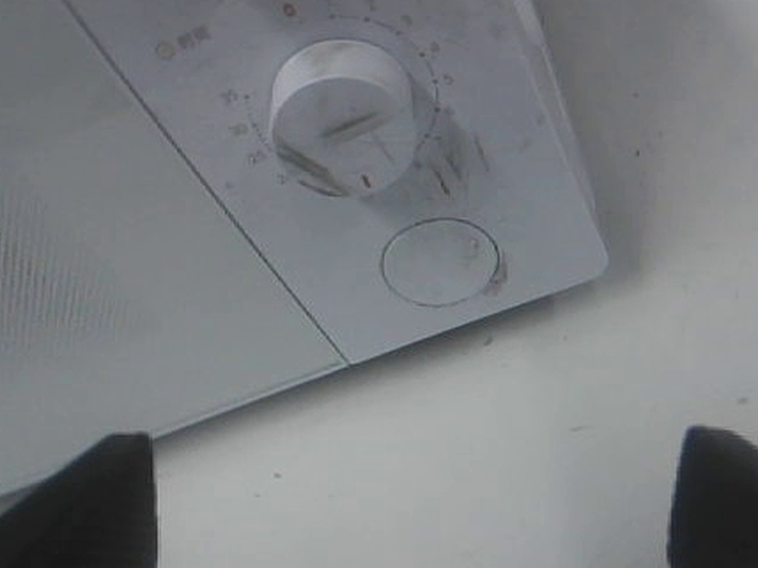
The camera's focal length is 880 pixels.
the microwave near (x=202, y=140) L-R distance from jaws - Left by 5 cm
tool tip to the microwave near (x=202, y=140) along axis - 13 cm
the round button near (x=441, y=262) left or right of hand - Right
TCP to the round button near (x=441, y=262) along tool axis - 15 cm
